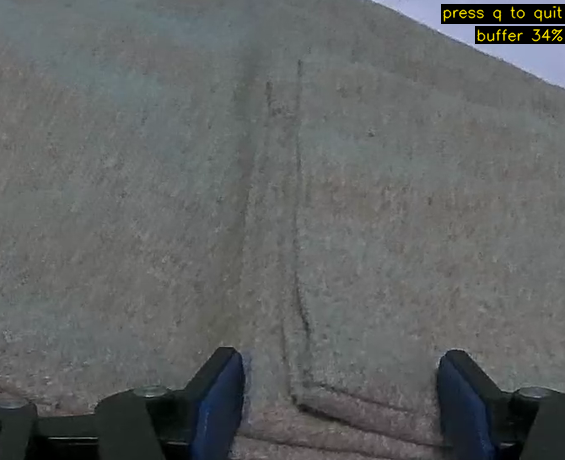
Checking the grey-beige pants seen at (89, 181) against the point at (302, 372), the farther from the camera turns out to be the grey-beige pants seen at (89, 181).
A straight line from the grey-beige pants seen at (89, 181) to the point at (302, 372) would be 3.1 inches long.
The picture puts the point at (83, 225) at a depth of 6.2 inches.
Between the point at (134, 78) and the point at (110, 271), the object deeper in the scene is the point at (134, 78).
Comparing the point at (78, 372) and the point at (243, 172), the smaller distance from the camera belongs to the point at (78, 372).
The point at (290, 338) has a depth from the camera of 5.5 inches.
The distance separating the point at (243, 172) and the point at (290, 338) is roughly 2.2 inches.
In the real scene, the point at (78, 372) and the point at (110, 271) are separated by 1.1 inches, point to point.
